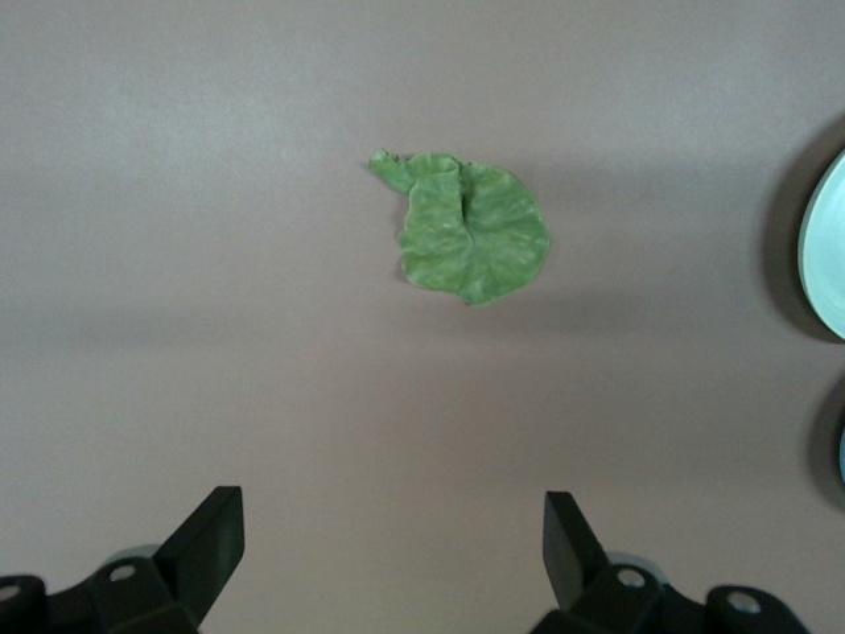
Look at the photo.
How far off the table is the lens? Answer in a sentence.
The camera is at 15.6 inches.
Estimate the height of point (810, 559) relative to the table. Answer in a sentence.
It's 0.0 inches up.
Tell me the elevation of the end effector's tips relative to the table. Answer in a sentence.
I'd estimate 10.2 inches.
